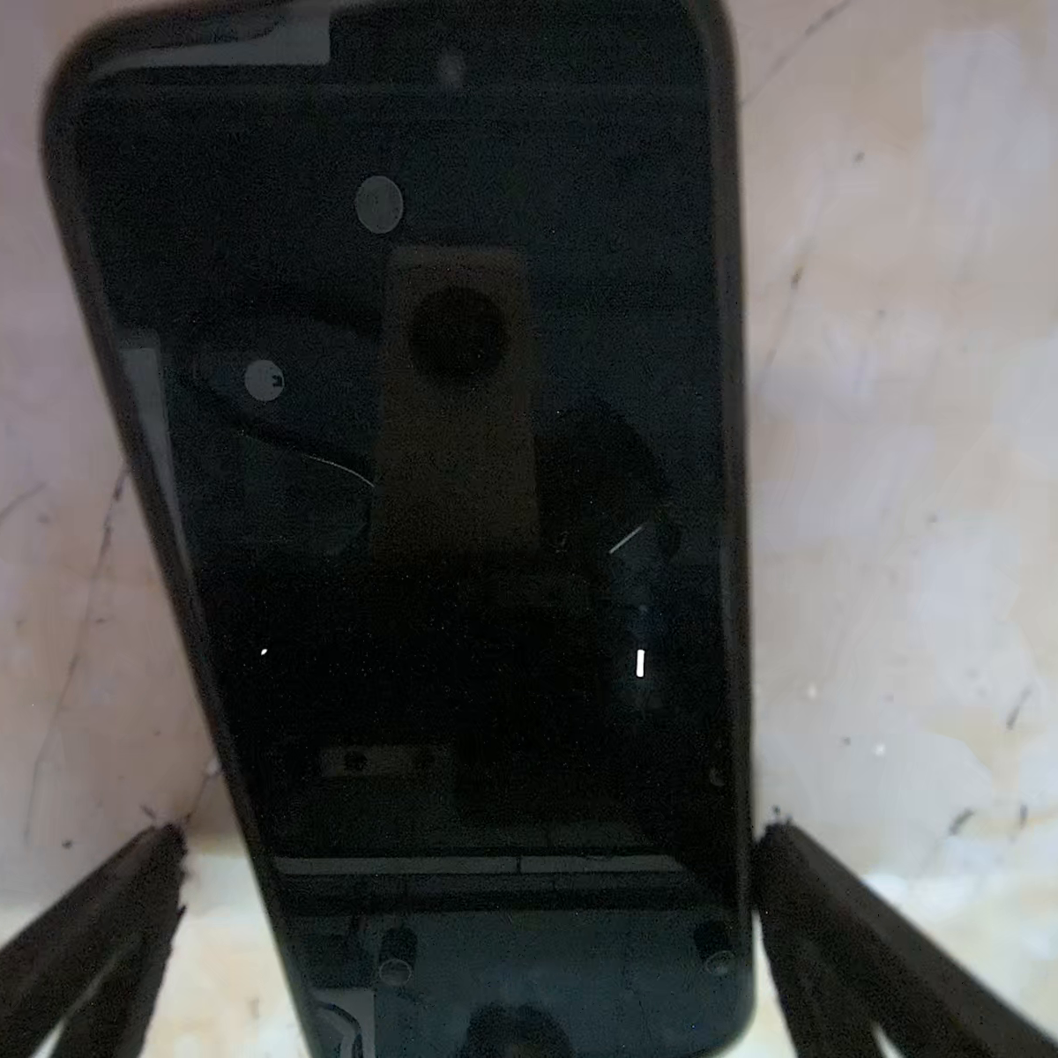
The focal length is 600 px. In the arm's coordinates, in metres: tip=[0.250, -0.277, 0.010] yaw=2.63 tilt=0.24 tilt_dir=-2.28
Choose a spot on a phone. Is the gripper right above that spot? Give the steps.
Phone: at (399, 214)
Spot straight below the gripper: (463, 866)
Error right in the picture ≈ -0.007 m
Error up in the picture ≈ 0.089 m
Picture right, in the arm's axes = (cos(yaw), sin(yaw)) = (cos(2.63), sin(2.63)) = (-0.872, 0.490)
Picture up, in the arm's axes = (-sin(yaw), cos(yaw)) = (-0.490, -0.872)
Move = error right × picture right + error up × picture up = -0.007 × (-0.872, 0.490) + 0.089 × (-0.490, -0.872) = (-0.038, -0.081) m
Target = tip + move = (0.250, -0.277) + (-0.038, -0.081) = (0.212, -0.358) m
Distance to move = √((-0.038)² + (-0.081)²) = 0.089 m
Lined up (within 0.02 m)? 0.089 ≥ 0.02, so no
